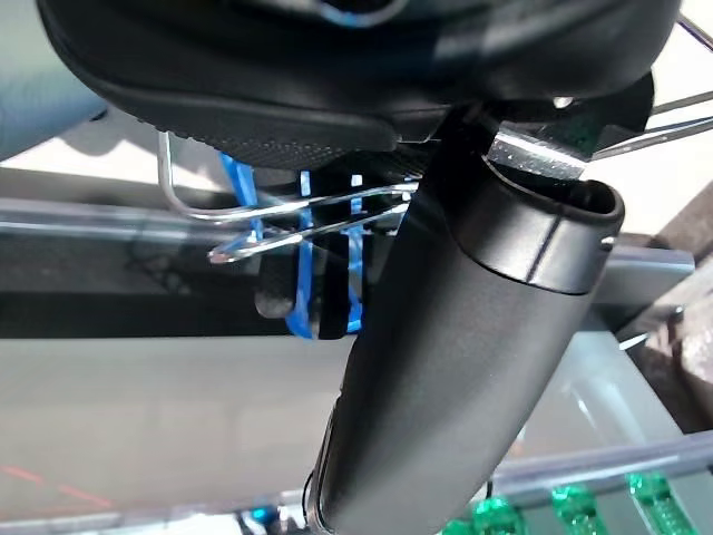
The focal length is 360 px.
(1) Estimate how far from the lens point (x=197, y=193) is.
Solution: 662 millimetres
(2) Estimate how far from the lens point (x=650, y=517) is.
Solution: 575 millimetres
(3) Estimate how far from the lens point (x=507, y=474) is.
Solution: 492 millimetres
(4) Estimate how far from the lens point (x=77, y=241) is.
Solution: 570 millimetres
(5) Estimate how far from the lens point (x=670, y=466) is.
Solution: 568 millimetres
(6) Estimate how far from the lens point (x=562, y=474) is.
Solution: 516 millimetres
